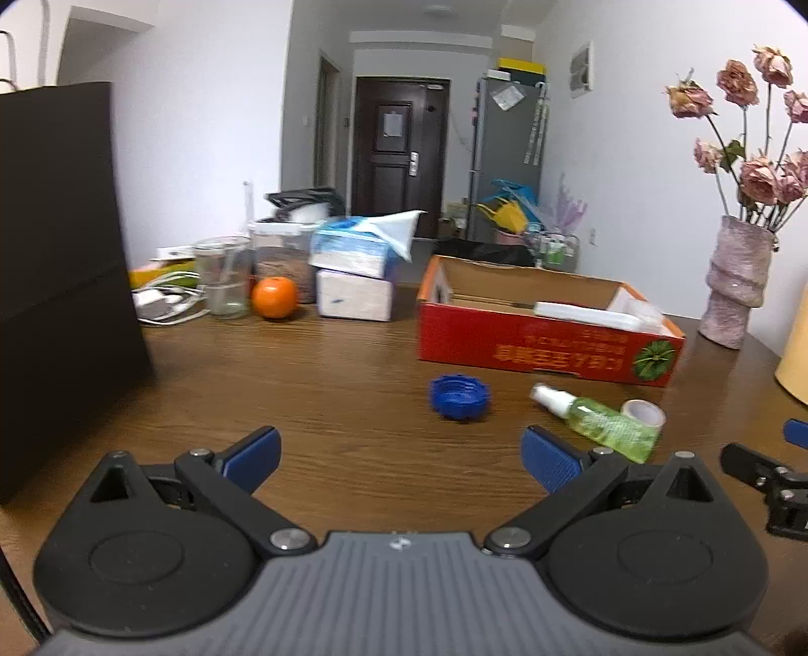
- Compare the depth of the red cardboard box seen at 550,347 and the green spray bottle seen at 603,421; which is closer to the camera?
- the green spray bottle
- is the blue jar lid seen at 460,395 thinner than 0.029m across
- no
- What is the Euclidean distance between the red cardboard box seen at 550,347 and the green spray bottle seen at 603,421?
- 0.120m
